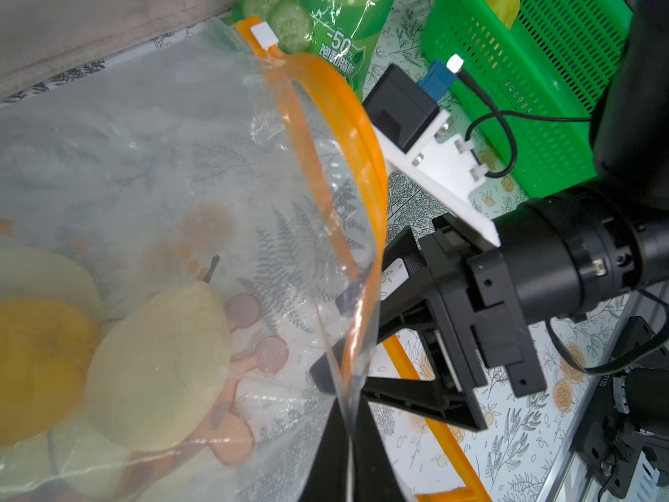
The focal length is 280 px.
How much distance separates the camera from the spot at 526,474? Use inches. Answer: The spot at 526,474 sits about 10.5 inches away.
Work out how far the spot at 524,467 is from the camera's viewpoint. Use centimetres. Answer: 26.9 centimetres or so.
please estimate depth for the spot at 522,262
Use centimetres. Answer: I'd estimate 12.7 centimetres.
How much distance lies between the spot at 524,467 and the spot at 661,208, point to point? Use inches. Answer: ~10.8 inches
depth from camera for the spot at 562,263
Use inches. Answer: Maybe 4.8 inches.
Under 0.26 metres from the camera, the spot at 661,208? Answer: Yes.
